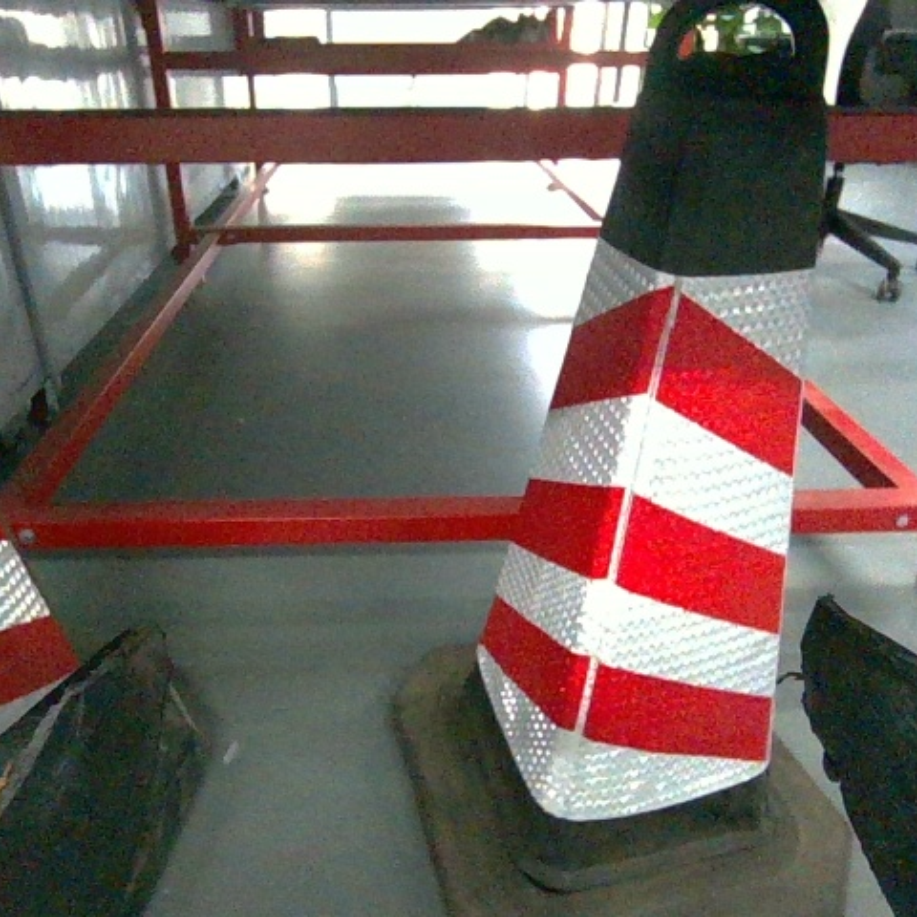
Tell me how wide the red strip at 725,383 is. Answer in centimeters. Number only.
5.5
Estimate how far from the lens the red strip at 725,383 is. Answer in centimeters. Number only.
46.9
